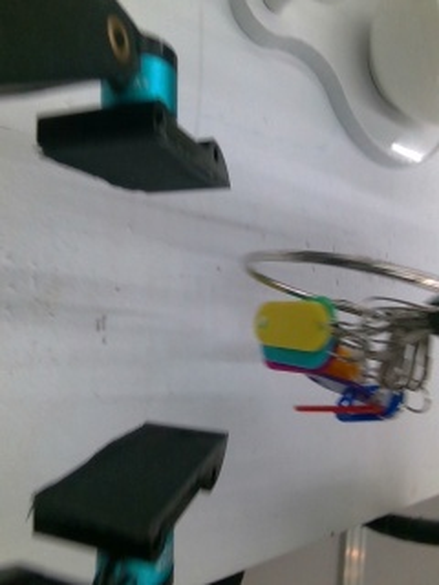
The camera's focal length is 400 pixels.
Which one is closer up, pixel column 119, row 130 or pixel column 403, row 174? Pixel column 119, row 130.
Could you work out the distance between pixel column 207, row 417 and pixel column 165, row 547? 18.1 cm.
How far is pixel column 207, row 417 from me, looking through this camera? 25.9 cm.
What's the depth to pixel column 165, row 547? 8.0 cm.
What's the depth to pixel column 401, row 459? 35.7 cm.
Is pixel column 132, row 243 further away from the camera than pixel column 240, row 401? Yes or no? No.
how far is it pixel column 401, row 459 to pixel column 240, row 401 18.5 cm.
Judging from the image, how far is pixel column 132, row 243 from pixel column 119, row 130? 16.2 cm.
